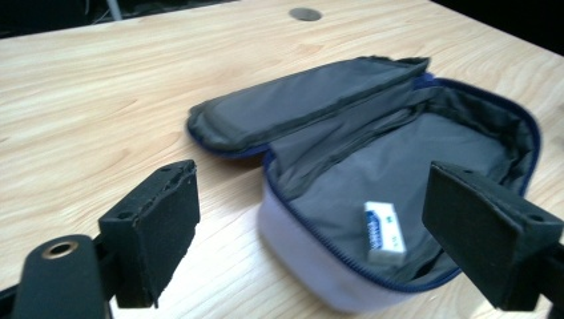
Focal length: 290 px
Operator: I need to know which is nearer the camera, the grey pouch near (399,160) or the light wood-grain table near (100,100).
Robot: the grey pouch
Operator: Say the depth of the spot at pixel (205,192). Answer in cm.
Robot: around 21.1 centimetres
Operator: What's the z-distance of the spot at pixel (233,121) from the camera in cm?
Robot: around 21.9 centimetres
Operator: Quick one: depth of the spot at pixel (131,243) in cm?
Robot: around 6.4 centimetres
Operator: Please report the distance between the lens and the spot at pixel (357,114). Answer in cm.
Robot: around 23.5 centimetres
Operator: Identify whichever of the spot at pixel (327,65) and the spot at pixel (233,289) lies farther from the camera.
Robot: the spot at pixel (327,65)
